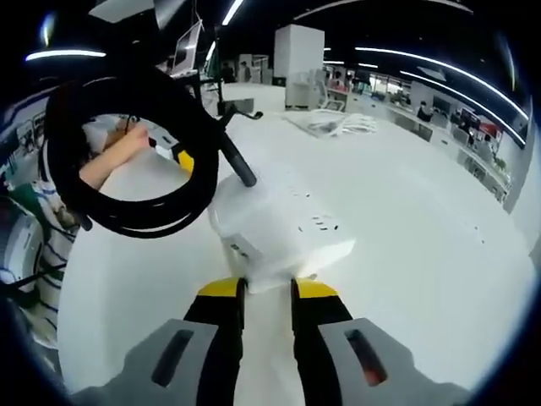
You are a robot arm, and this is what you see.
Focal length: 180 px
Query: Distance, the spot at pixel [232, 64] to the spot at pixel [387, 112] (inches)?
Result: 176
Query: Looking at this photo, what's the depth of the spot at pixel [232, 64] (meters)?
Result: 4.01
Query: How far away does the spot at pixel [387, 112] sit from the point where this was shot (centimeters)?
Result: 184
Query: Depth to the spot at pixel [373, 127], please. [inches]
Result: 18
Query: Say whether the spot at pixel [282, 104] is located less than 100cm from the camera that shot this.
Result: No.
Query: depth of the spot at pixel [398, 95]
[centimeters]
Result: 303
